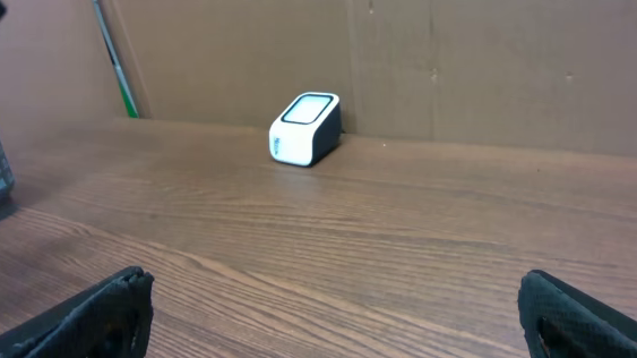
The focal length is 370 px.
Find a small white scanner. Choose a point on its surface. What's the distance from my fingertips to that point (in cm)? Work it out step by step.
Where the fingertips would meet: pixel (343, 287), depth: about 9.5 cm
Small white scanner: pixel (306, 129), depth: about 58.4 cm
Ahead = object depth - fingertip depth = 58.4 - 9.5 = 48.9 cm
Right of the fingertips: about -6.0 cm
Down from the fingertips: about -7.1 cm
Distance = sqrt(ahead^2 + right^2 + down^2) = sqrt(48.9^2 + (-6.0)^2 + (-7.1)^2) = 49.8 cm
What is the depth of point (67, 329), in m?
0.063
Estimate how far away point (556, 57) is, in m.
0.517
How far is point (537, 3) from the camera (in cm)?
50.2
